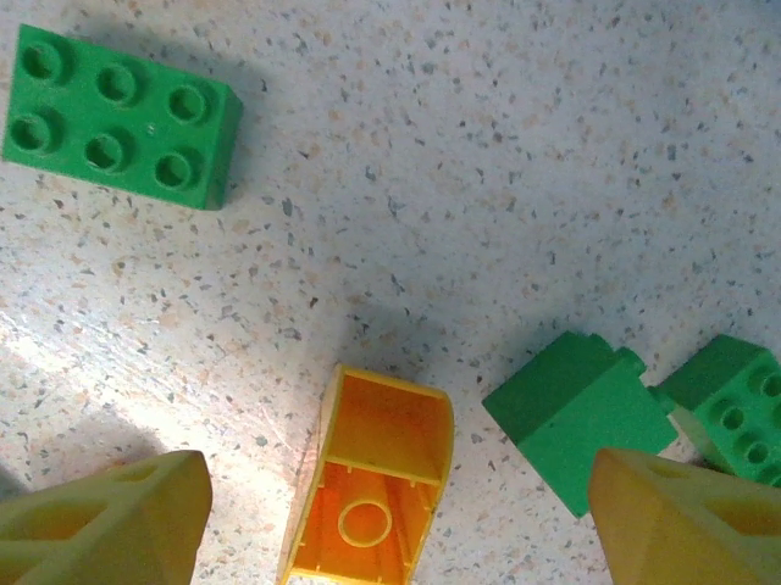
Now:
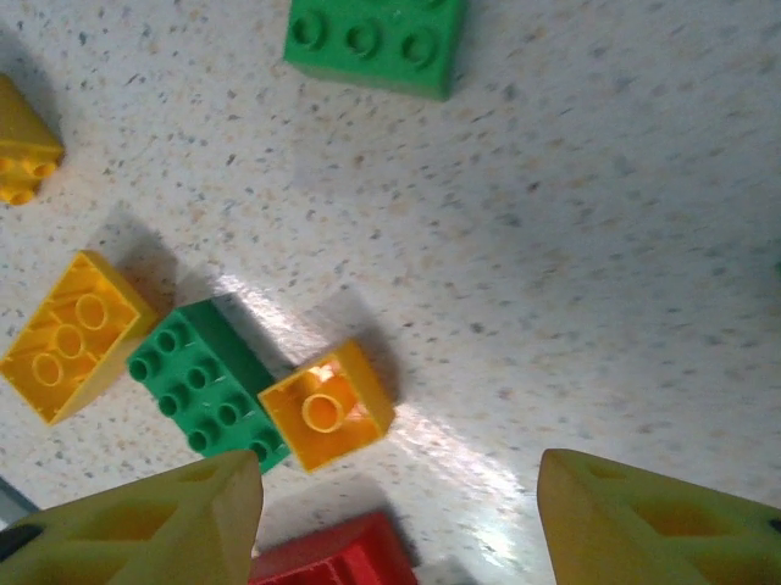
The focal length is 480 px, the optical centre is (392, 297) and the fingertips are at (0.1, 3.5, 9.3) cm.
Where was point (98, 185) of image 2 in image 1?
out of view
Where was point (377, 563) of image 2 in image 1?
out of view
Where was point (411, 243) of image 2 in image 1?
[186, 356]
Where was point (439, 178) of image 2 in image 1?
[215, 290]
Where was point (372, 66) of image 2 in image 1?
[123, 181]
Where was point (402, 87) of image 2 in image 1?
[164, 199]
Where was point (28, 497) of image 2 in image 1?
out of view
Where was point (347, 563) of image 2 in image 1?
out of view
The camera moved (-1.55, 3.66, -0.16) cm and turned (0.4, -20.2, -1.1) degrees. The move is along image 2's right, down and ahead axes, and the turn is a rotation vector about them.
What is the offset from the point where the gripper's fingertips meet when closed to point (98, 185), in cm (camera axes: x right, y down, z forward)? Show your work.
Match in image 1: out of view, so can't triangulate
Estimated depth ≈ 18.2 cm
Right of the camera ≈ -11.3 cm
Down from the camera ≈ -4.3 cm
Offset = (right, down, depth) - fingertips = (-11.3, -4.3, 18.2) - (0.1, 3.5, 9.3) = (-11.4, -7.8, 8.9) cm
Between the fingers? no
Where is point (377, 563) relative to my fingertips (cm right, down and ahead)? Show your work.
Match in image 1: out of view, so can't triangulate
Estimated depth ≈ 16.4 cm
Right of the camera = (x - centre x) · depth / focal length = (377 - 392) · 16.4 / 480 = -0.5 cm
Down from the camera = (y - centre y) · depth / focal length = (563 - 297) · 16.4 / 480 = 9.1 cm
Offset = (right, down, depth) - fingertips = (-0.5, 9.1, 16.4) - (0.1, 3.5, 9.3) = (-0.6, 5.6, 7.1) cm
Between the fingers? no
